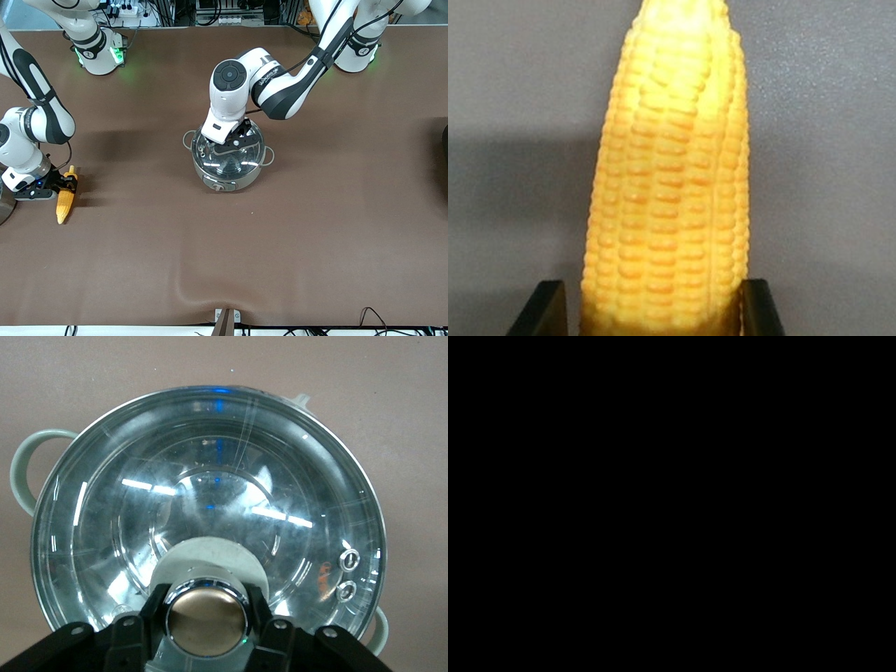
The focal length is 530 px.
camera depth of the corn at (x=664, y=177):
140 mm.
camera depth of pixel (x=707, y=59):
141 mm.
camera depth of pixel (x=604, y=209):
145 mm.
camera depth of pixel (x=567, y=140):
176 mm.
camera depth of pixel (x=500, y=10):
173 mm.
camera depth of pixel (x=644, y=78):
142 mm.
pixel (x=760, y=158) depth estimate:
175 mm.
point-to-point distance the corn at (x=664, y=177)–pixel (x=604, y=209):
19 mm.
